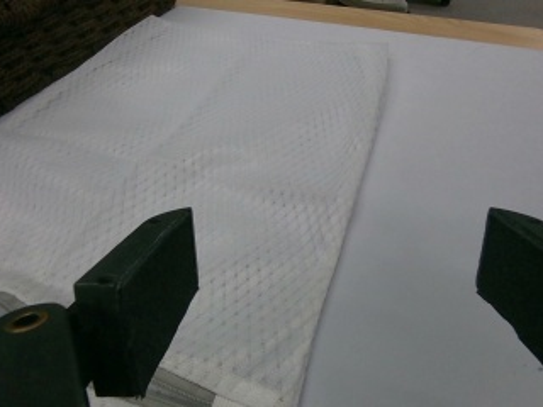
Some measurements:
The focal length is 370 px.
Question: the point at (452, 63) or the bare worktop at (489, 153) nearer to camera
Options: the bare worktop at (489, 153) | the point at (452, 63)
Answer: the bare worktop at (489, 153)

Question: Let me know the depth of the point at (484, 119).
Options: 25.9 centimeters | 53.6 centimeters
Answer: 25.9 centimeters

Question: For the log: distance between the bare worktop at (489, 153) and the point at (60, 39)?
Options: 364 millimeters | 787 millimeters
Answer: 364 millimeters

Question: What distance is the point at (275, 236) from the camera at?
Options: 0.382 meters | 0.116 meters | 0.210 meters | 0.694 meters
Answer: 0.210 meters

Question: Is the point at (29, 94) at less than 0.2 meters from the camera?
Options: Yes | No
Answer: No

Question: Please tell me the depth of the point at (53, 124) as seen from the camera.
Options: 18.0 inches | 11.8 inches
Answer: 11.8 inches

